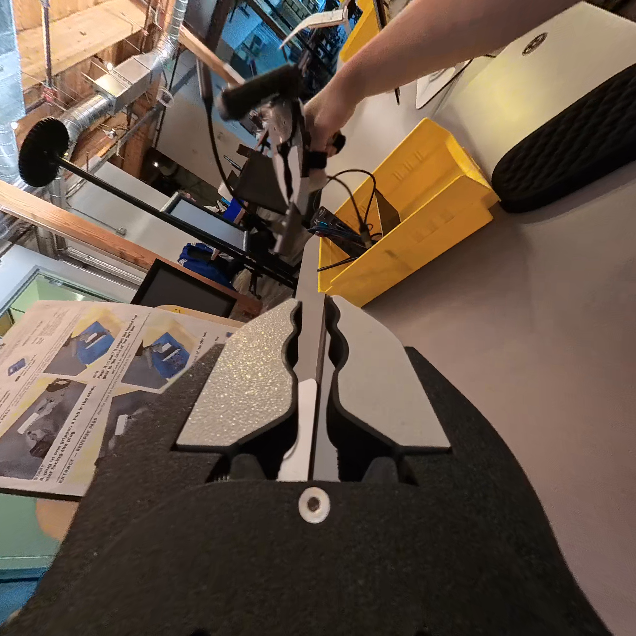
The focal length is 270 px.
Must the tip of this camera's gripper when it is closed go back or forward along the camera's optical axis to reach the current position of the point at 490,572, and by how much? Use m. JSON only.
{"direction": "back", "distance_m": 0.102}

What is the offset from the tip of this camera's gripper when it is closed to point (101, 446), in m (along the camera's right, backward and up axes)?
(-0.293, -0.218, -0.183)

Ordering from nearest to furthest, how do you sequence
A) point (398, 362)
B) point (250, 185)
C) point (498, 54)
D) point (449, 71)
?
point (398, 362)
point (498, 54)
point (449, 71)
point (250, 185)

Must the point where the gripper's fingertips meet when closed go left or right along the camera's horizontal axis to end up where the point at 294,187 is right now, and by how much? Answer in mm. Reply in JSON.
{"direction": "left", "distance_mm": 35}

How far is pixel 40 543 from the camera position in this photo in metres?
4.48

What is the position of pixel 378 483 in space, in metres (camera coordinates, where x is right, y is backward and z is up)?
(0.013, -0.056, -0.034)

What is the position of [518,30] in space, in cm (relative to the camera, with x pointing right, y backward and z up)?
(20.1, -26.8, 28.9)

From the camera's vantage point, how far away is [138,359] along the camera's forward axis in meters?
0.43

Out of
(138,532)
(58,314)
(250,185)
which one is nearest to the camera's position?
(138,532)

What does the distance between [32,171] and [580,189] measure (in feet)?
7.70

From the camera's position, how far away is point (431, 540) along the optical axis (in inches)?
1.78

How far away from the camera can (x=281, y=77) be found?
347mm

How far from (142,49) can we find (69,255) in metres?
3.81

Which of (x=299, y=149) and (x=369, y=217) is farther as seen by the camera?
(x=369, y=217)

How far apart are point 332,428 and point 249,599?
42 millimetres

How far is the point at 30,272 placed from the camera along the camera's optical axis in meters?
3.18

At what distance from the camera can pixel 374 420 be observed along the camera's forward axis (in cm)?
6.9

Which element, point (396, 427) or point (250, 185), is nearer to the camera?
point (396, 427)

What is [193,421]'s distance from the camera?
6.8 centimetres

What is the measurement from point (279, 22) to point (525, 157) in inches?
277.13

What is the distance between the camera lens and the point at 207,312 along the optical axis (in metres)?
1.02

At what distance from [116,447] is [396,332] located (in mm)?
418

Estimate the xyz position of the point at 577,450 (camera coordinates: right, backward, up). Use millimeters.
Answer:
(217, -224, -111)

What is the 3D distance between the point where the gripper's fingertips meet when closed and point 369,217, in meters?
0.51

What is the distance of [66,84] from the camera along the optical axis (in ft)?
11.98

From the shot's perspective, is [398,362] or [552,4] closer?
[398,362]

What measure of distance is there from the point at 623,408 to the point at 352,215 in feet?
1.68
